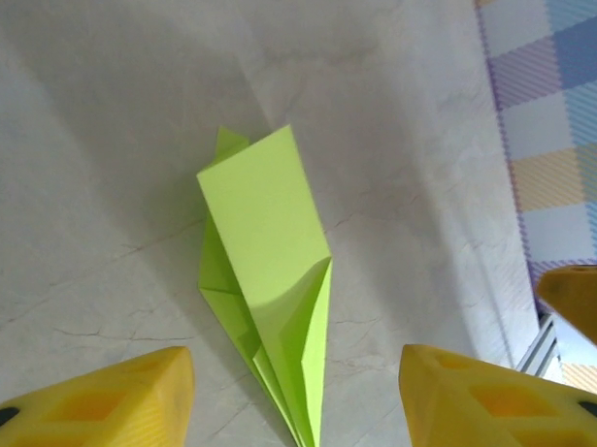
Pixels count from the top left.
(1) Determine whether pixel (x=218, y=153) or pixel (x=342, y=260) is closer to the camera.
Solution: pixel (x=218, y=153)
(2) Between pixel (x=488, y=247) and pixel (x=58, y=45), what's closest to the camera?
Solution: pixel (x=58, y=45)
(3) What's the camera depth reading for pixel (x=105, y=159), in metres?
Solution: about 0.166m
